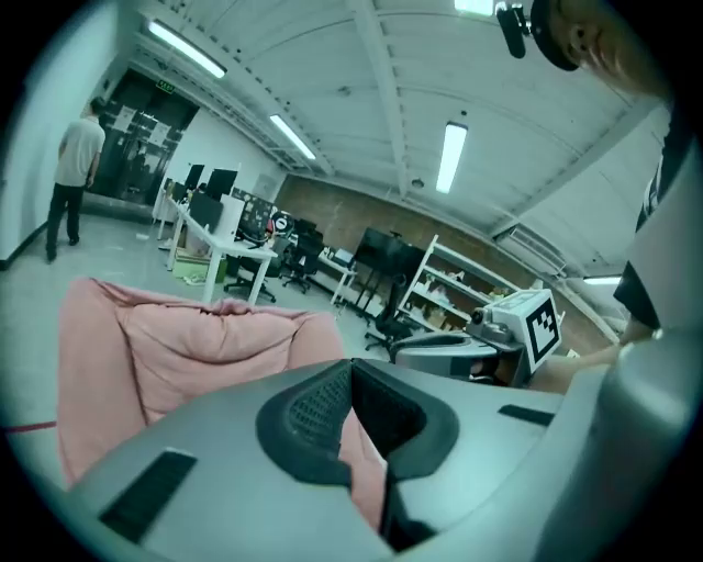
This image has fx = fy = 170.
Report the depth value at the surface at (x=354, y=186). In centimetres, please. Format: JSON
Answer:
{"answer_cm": 399.7}
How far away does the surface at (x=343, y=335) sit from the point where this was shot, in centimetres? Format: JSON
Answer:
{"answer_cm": 241.5}
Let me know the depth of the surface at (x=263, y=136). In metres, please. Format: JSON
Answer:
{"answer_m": 3.208}
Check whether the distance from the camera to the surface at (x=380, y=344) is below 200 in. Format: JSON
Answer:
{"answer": true}
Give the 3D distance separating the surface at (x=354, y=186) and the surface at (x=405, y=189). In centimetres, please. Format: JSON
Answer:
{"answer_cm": 140.9}
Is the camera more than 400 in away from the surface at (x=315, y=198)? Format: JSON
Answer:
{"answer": false}
